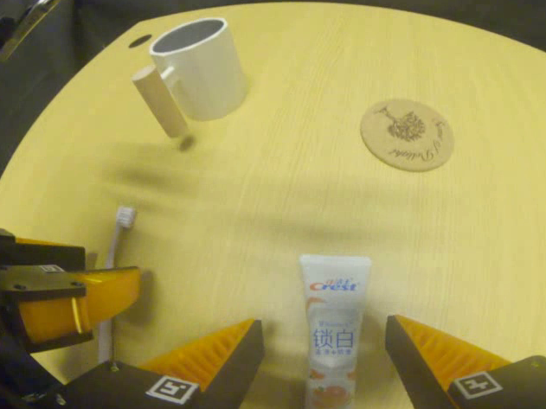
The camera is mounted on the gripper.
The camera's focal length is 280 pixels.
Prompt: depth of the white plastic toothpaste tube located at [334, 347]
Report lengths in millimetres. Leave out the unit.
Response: 153

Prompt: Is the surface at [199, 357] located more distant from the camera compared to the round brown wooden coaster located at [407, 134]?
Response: no

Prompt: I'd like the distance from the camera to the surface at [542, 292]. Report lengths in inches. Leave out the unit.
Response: 5.9

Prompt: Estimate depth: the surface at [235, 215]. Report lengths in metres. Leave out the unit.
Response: 0.235

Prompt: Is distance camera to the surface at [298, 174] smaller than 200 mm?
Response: no

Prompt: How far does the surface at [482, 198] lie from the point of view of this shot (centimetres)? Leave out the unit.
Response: 20.4

